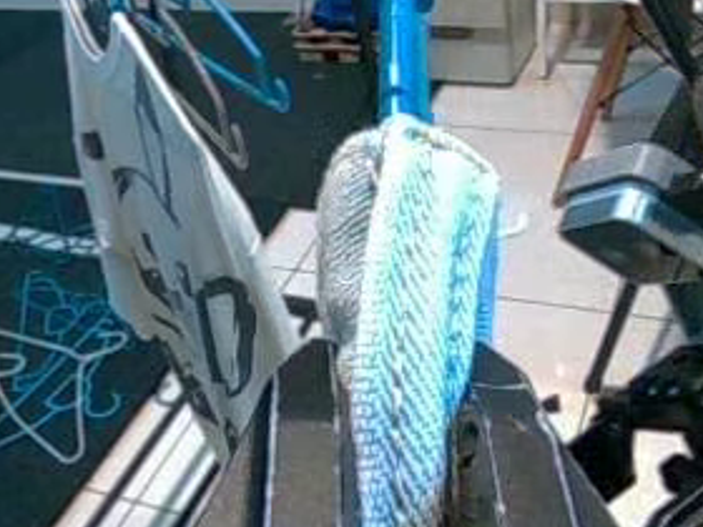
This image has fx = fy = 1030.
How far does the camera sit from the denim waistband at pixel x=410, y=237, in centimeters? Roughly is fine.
Approx. 9 centimeters.
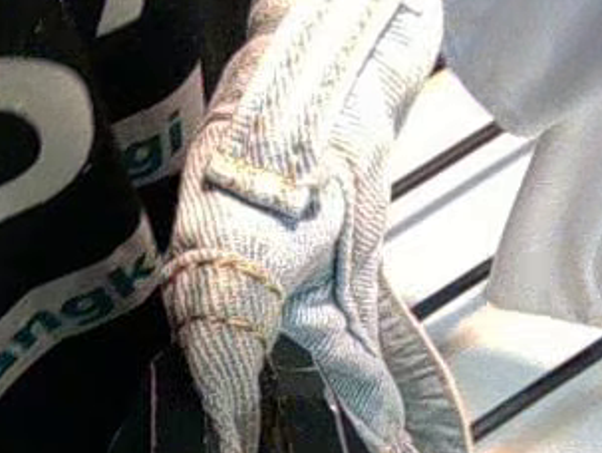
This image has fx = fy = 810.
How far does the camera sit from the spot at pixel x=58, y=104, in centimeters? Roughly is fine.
Approx. 11 centimeters.
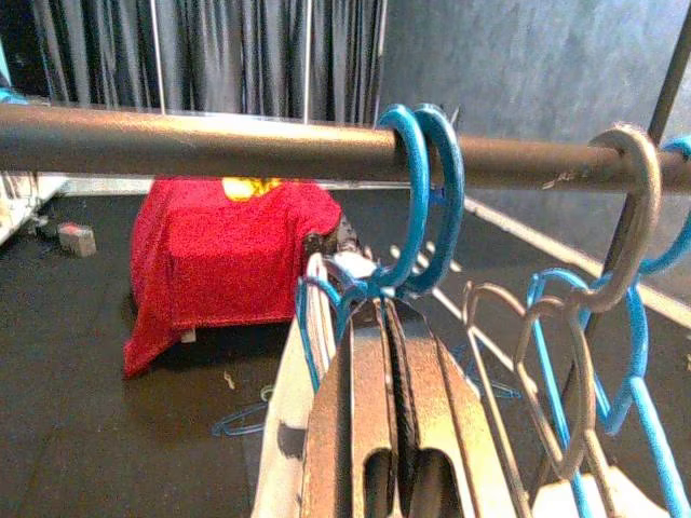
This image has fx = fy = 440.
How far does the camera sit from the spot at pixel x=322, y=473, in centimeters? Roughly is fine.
Approx. 7 centimeters.
